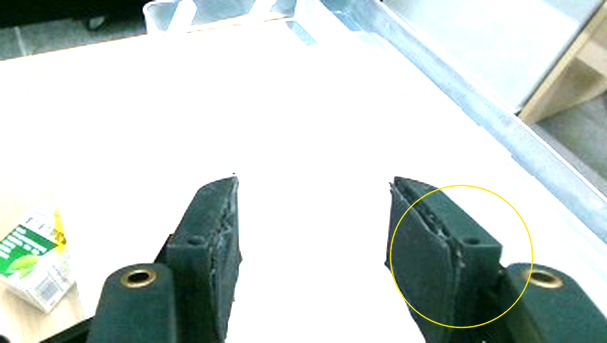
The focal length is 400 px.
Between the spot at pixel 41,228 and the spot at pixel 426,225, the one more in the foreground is the spot at pixel 426,225.
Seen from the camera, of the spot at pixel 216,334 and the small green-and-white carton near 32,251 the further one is the small green-and-white carton near 32,251.
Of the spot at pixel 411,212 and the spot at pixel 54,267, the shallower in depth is the spot at pixel 411,212.
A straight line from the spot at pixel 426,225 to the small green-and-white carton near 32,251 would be twelve inches long.
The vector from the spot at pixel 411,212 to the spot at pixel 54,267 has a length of eleven inches.
